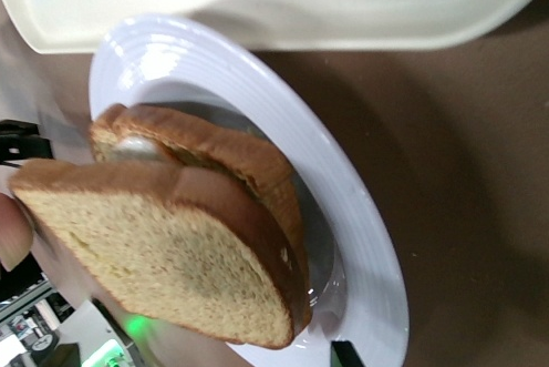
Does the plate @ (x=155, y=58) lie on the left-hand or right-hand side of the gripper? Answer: Left.
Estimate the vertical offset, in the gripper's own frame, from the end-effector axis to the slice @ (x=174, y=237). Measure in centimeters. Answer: Go 3.9 cm up.
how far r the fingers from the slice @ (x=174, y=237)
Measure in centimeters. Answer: 4.6 cm from the fingertips.
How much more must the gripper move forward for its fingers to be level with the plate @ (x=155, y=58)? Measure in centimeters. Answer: Estimated 3.6 cm.
